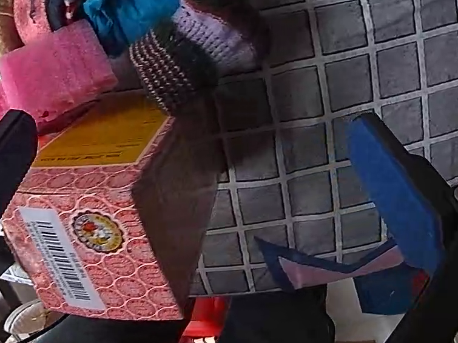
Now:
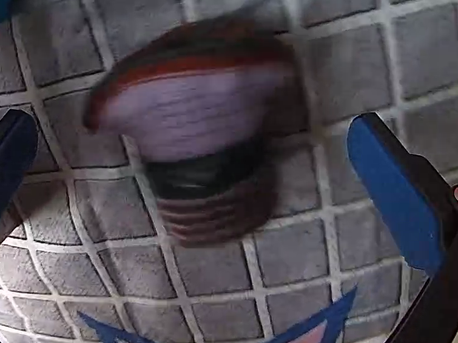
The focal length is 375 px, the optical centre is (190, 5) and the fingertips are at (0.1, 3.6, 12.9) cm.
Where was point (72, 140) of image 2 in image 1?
[286, 101]
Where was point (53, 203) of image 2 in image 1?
[263, 148]
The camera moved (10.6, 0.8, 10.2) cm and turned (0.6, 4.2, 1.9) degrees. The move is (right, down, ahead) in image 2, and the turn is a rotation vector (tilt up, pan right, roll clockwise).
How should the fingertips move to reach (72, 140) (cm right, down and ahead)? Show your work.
Match in image 1: (286, 101)
Lens distortion: too large to triangulate
Estimated depth ≈ 15.6 cm
Right of the camera ≈ -5.3 cm
Down from the camera ≈ 6.1 cm
Offset = (right, down, depth) − fingertips = (-5.3, 6.1, 15.6) − (0.1, 3.6, 12.9) = (-5.4, 2.5, 2.7) cm
Is that point where the fingertips would close? no
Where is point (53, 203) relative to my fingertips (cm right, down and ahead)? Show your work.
Match in image 1: (263, 148)
Lens distortion: too large to triangulate
Estimated depth ≈ 15.9 cm
Right of the camera ≈ -6.8 cm
Down from the camera ≈ 9.9 cm
Offset = (right, down, depth) − fingertips = (-6.8, 9.9, 15.9) − (0.1, 3.6, 12.9) = (-6.9, 6.3, 3.0) cm
Is that point where the fingertips would close? no
